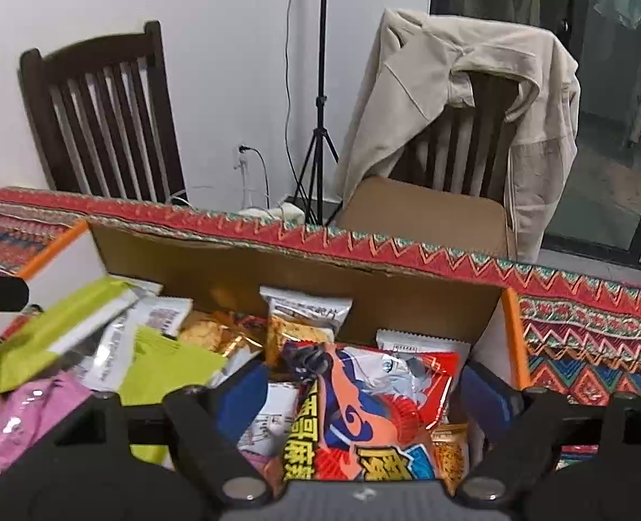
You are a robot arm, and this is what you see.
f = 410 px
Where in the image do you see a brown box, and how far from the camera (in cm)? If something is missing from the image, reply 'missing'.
(310,273), 25.5 cm
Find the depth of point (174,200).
101.8 cm
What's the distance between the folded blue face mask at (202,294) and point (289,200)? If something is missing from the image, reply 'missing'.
missing
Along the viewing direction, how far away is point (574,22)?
114.2 cm
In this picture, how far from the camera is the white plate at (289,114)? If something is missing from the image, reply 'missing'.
missing
